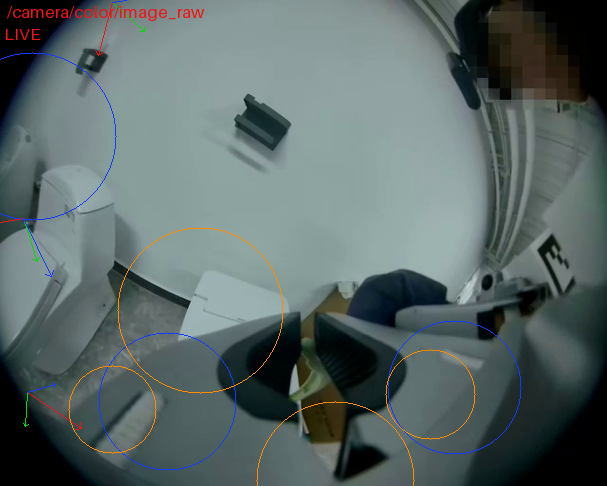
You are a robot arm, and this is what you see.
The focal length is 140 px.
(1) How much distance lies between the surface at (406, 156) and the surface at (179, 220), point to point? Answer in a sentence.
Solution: The surface at (179, 220) lies at a distance from the surface at (406, 156) of about 110.6 cm.
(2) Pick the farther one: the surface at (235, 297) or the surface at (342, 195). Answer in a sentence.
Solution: Ranking the surface at (235, 297) and the surface at (342, 195) by depth, the farther comes out as the surface at (342, 195).
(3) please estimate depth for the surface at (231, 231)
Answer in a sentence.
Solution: The distance between the camera and the surface at (231, 231) comes out to 58.1 cm.
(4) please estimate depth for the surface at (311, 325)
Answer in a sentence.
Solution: The z-distance from the camera to the surface at (311, 325) is 92.1 cm.
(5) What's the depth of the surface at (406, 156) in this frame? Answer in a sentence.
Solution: The estimated depth of the surface at (406, 156) from the camera is 56.9 cm.
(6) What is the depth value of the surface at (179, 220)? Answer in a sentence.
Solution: The estimated depth of the surface at (179, 220) from the camera is 49.9 cm.
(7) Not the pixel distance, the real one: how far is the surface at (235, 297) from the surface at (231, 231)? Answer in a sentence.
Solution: distance from the surface at (235, 297) to the surface at (231, 231) is roughly 27.6 cm
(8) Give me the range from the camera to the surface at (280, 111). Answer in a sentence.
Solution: Seen from the camera, the surface at (280, 111) lies at a depth of 40.3 cm.
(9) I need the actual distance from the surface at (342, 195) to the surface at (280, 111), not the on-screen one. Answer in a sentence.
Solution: The distance separating the surface at (342, 195) and the surface at (280, 111) is roughly 41.5 cm.
